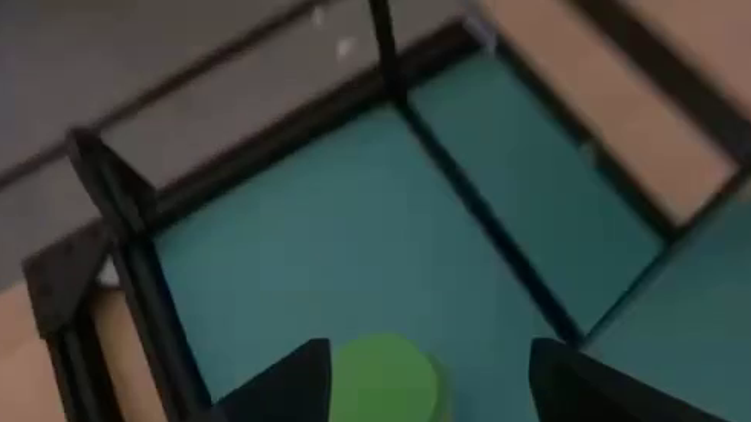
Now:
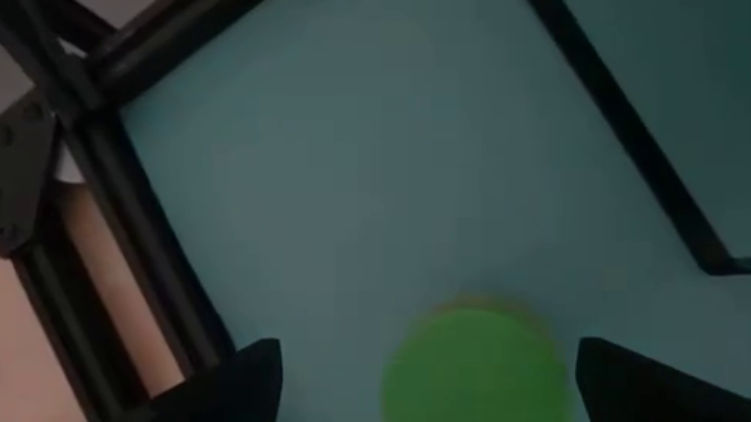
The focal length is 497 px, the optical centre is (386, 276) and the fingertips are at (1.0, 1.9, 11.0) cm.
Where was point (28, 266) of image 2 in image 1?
[60, 346]
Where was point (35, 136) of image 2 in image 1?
[89, 250]
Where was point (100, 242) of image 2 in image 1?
[119, 331]
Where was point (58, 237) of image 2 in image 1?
[88, 327]
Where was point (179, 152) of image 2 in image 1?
[194, 266]
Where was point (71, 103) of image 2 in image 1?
[122, 227]
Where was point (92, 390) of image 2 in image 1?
out of view
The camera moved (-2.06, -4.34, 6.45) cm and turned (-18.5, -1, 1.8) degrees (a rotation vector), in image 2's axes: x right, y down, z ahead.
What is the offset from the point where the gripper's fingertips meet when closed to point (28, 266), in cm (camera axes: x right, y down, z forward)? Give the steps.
Same point in image 1: (60, 346)
Lens distortion: small
Without the rotation = (60, 346) rotated by (18.5, 1, -1.8) degrees = (71, 194)
Parallax in y = 194 − 266 = -72 px
Pixels from centre = 194 − 276 = -82 px
Depth = (focal length × move down − pixels from centre × move ahead) / parallax = (497 × (-4.34) − (-82) × 6.45) / (-72) = (-2156.98 − (-528.9)) / (-72) = -1628.08 / (-72) = 22.6 cm
Right of the camera ≈ -16.5 cm
Down from the camera ≈ -0.5 cm
From the fingertips = (right, down, depth) − fingertips = (-16.5, -0.5, 22.6) − (1.0, 1.9, 11.0) = (-17.5, -2.4, 11.6) cm
Between the fingers? no
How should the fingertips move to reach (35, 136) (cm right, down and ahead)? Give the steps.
Same point in image 1: (89, 250)
Lens distortion: small
Without the rotation = (89, 250) rotated by (18.5, 1, -1.8) degrees = (77, 92)
Parallax in y = 92 − 136 = -44 px
Pixels from centre = 92 − 276 = -184 px
Depth = (focal length × move down − pixels from centre × move ahead) / parallax = (497 × (-4.34) − (-184) × 6.45) / (-44) = (-2156.98 − (-1186.8)) / (-44) = -970.18 / (-44) = 22.0 cm
Right of the camera ≈ -15.7 cm
Down from the camera ≈ -6.3 cm
From the fingertips = (right, down, depth) − fingertips = (-15.7, -6.3, 22.0) − (1.0, 1.9, 11.0) = (-16.7, -8.2, 11.0) cm
Between the fingers? no
